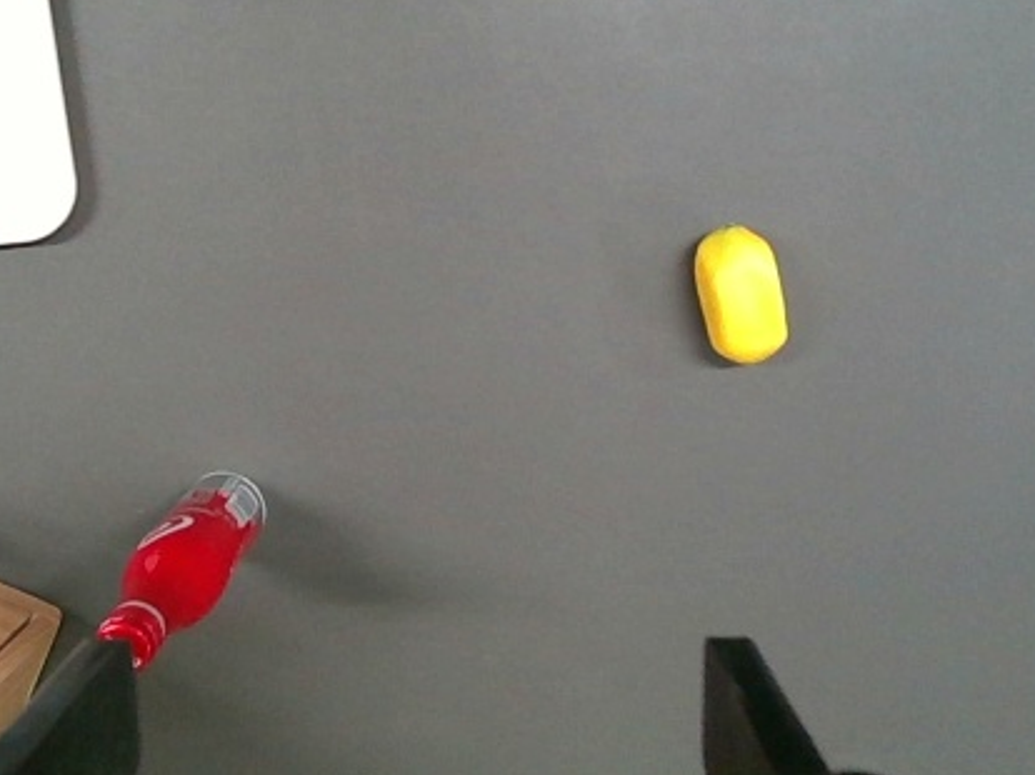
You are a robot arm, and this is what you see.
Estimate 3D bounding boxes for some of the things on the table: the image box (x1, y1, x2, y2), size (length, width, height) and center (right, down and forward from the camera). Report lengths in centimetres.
- yellow block: [695, 225, 788, 365]; [8.0, 4.7, 4.1]; [13.2, -5.7, 58.8] cm

